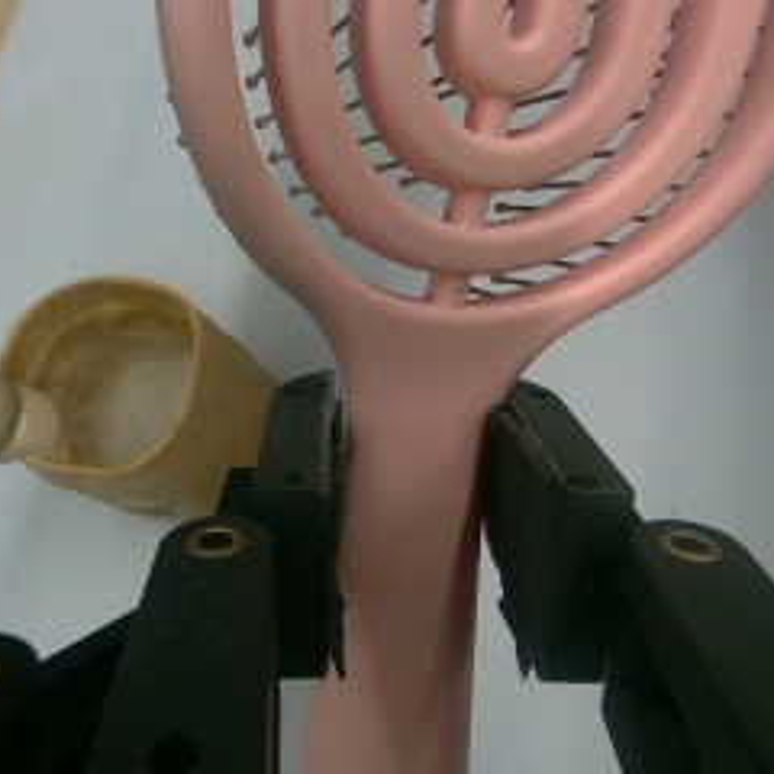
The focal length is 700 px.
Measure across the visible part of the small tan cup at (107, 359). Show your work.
Physical size ≈ 6.9 cm
Edge pixels: (66, 487), (134, 279)
Size in pixels = sqrt((134 - 66)^2 + (487 - 279)^2) = 219 px
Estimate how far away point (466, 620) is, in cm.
9.2
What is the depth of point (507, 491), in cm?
8.7
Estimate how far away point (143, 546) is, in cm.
27.8
